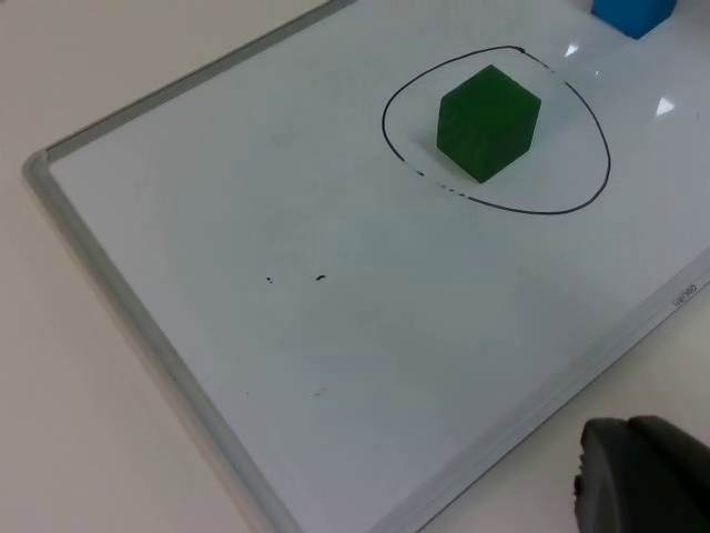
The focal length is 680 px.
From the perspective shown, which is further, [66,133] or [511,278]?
[66,133]

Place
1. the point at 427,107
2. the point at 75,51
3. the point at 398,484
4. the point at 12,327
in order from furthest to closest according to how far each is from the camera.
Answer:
the point at 75,51
the point at 427,107
the point at 12,327
the point at 398,484

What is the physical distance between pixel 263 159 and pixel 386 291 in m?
0.151

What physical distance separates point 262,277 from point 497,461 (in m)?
0.193

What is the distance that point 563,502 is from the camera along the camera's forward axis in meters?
0.378

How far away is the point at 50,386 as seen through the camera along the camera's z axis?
1.397 feet

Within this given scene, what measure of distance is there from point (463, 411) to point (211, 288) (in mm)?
185

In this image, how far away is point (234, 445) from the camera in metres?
0.400

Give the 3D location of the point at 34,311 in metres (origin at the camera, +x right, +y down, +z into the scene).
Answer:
(-0.215, 0.022, 0.456)

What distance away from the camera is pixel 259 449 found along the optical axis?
39.8 centimetres

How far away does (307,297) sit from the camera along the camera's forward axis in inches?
17.79

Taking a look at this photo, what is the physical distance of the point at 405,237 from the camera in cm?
47.4

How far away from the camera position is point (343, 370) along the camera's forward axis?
0.422 m

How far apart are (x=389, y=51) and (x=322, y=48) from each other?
0.058 meters

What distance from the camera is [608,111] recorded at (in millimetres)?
529

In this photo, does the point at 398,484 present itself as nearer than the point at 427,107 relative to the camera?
Yes

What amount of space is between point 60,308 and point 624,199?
1.291 ft

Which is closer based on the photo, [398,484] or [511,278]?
[398,484]

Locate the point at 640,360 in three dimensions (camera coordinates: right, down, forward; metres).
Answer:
(0.173, 0.050, 0.422)

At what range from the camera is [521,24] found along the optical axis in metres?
0.587

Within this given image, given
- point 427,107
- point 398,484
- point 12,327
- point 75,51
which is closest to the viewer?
point 398,484

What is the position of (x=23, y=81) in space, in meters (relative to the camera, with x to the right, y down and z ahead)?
(-0.283, -0.166, 0.579)

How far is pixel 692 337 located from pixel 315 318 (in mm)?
237
